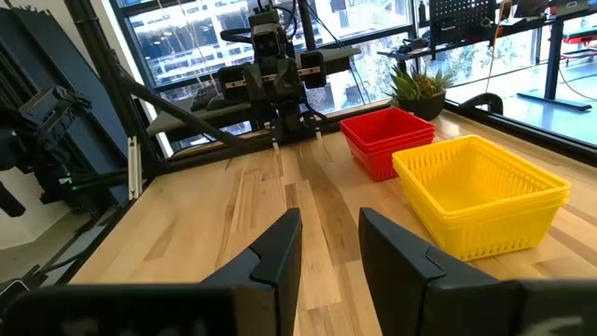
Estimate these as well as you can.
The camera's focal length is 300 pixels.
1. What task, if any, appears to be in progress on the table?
No task is clearly under way
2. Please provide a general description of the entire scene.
The photo shows a wooden work surface with red and yellow plastic baskets on its right side and a potted plant behind them. Black robotic equipment and framing stand around the table, and two dark gripper fingers appear in the foreground. Large windows in the background look out towards a building.
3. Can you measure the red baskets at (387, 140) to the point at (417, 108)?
About 0.259 m.
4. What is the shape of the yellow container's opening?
Roughly rectangular
